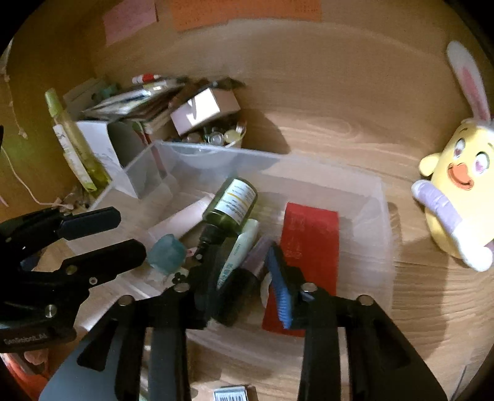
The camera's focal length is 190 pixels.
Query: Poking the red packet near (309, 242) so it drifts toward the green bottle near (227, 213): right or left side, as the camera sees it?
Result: right
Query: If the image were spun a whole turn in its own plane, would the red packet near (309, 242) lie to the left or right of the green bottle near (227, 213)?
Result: right
